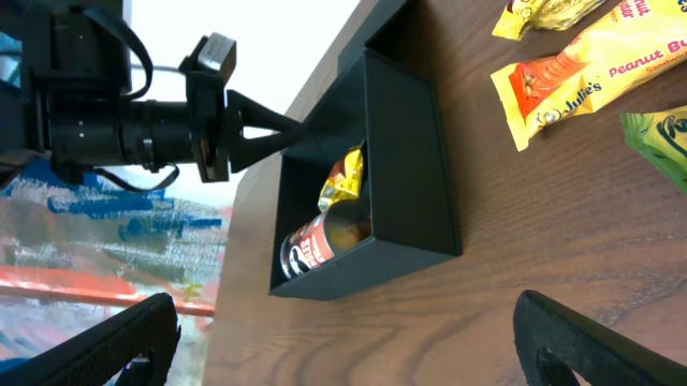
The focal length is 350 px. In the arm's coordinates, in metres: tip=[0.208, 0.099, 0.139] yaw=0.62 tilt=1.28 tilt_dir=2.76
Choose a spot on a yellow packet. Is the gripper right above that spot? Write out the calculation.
Yellow packet: pixel (556, 87)
Where the gripper would land: (628, 348)
Gap right in the picture ≈ 0.023 m, after correcting for the viewing angle (in raw pixels, the point is left of the landing spot)
Gap up in the picture ≈ 0.134 m
Picture right, in the arm's axes = (cos(yaw), sin(yaw)) = (cos(0.62), sin(0.62)) = (0.814, 0.581)
Picture up, in the arm's axes = (-sin(yaw), cos(yaw)) = (-0.581, 0.814)
Move = gap right · picture right + gap up · picture up = 0.023 · (0.814, 0.581) + 0.134 · (-0.581, 0.814) = (-0.059, 0.122) m
New position = tip + move = (0.208, 0.099) + (-0.059, 0.122) = (0.149, 0.221) m
Distance to move = √((-0.059)² + 0.122²) = 0.136 m
Lined up (within 0.02 m)? 0.136 ≥ 0.02, so no
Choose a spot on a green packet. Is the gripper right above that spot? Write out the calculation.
Green packet: pixel (655, 129)
Where the gripper would land: (628, 348)
Gap right in the picture ≈ 0.052 m
Gap up in the picture ≈ 0.080 m
Picture right, in the arm's axes = (cos(yaw), sin(yaw)) = (cos(0.62), sin(0.62)) = (0.814, 0.581)
Picture up, in the arm's axes = (-sin(yaw), cos(yaw)) = (-0.581, 0.814)
Move = gap right · picture right + gap up · picture up = 0.052 · (0.814, 0.581) + 0.080 · (-0.581, 0.814) = (-0.004, 0.095) m
New position = tip + move = (0.208, 0.099) + (-0.004, 0.095) = (0.204, 0.194) m
Distance to move = √((-0.004)² + 0.095²) = 0.095 m
Lined up (within 0.02 m)? 0.095 ≥ 0.02, so no
